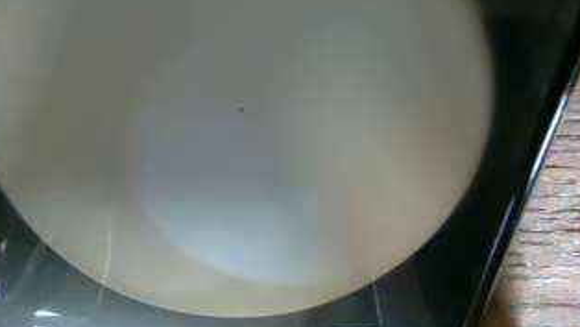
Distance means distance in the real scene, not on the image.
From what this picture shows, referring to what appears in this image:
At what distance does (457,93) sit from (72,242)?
2.00 inches

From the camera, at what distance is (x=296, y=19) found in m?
0.063

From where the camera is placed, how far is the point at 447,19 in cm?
6.5

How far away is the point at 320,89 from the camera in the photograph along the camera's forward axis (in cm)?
6.7

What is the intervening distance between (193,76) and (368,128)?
0.068 ft

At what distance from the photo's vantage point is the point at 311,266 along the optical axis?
0.079 meters

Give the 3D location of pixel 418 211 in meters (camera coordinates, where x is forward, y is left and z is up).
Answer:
(0.077, -0.016, -0.006)

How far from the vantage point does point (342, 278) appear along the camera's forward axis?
81 mm

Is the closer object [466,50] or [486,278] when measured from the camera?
[466,50]

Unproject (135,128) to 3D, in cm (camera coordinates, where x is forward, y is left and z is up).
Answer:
(6.8, 1.8, 0.4)

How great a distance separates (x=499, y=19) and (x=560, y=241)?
36 mm

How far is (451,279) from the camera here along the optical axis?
0.084 m

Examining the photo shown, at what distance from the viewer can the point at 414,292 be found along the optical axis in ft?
0.277

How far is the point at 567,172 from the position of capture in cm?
8.0

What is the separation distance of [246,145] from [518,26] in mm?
32

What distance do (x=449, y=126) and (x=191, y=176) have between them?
0.031m

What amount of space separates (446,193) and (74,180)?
0.150ft

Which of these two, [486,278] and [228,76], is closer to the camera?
[228,76]

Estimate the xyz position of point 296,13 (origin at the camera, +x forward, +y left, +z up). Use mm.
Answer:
(63, -1, 16)

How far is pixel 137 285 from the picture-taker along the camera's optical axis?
79mm
